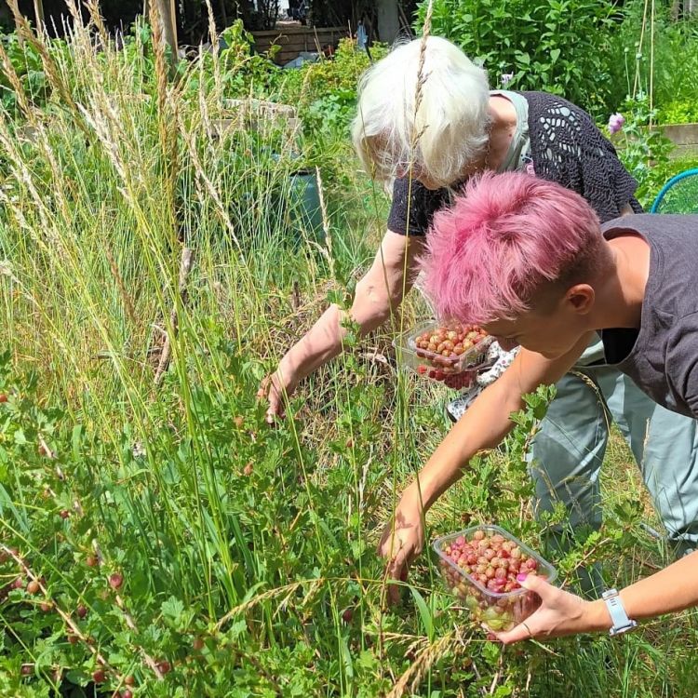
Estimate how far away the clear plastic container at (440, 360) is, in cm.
229.5
